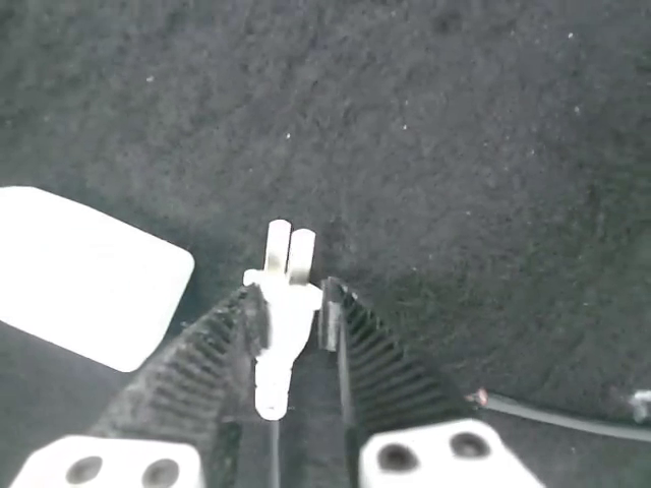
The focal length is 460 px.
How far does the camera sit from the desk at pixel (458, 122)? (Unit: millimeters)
121 millimeters
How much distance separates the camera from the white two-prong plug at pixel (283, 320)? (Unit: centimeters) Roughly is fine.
12 centimeters
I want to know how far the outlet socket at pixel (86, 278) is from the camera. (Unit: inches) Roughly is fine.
5 inches
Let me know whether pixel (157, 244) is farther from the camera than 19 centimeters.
No
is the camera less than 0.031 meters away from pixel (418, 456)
No
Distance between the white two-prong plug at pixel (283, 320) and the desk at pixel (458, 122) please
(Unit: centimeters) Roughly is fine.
7 centimeters
